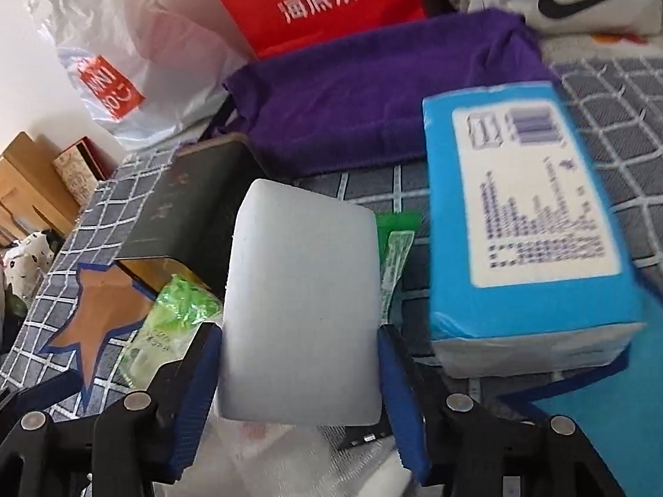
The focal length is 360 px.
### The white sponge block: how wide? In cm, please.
4.9cm.

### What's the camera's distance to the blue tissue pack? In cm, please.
11.4cm.

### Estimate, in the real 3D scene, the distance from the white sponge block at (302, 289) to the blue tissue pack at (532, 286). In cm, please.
8.5cm.

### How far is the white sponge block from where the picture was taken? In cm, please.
11.0cm.

